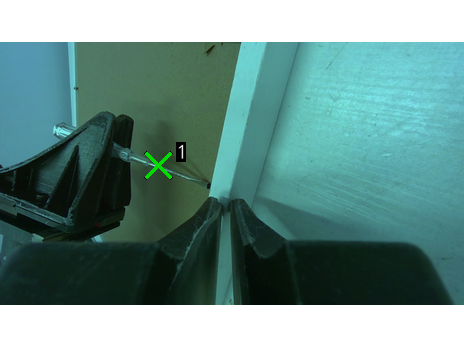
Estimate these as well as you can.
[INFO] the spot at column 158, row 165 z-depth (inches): 8.6
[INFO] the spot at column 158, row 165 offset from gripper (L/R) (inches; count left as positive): 2.5
